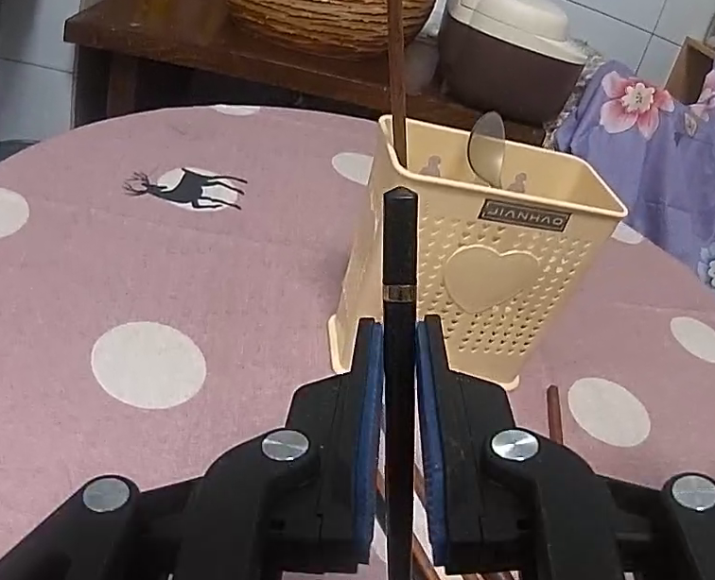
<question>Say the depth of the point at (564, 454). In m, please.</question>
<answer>Roughly 0.079m from the viewpoint.</answer>
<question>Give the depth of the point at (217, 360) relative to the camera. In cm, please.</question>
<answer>About 35.5cm.</answer>
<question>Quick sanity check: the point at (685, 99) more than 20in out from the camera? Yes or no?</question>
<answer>yes</answer>
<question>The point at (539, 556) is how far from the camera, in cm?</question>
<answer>About 6.3cm from the camera.</answer>
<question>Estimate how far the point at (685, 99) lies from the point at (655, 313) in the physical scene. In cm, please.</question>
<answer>I get 99.2cm.</answer>
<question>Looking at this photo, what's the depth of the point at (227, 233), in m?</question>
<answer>0.455m, roughly.</answer>
